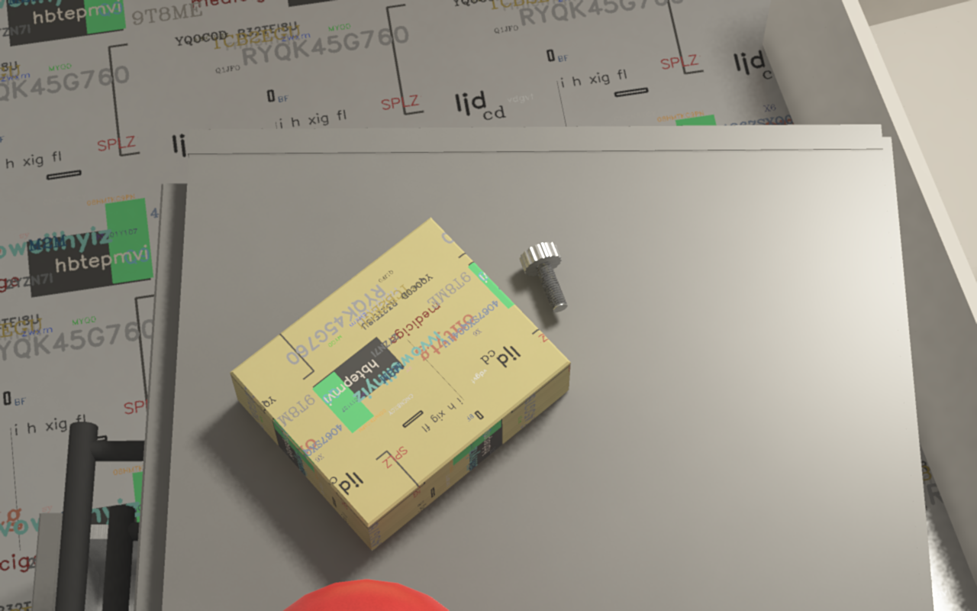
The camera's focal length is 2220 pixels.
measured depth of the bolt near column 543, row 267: 0.803 m
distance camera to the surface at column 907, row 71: 1.394 m
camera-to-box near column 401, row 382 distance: 0.766 m
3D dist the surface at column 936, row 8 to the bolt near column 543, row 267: 0.686 m
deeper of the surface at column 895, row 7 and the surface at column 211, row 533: the surface at column 895, row 7
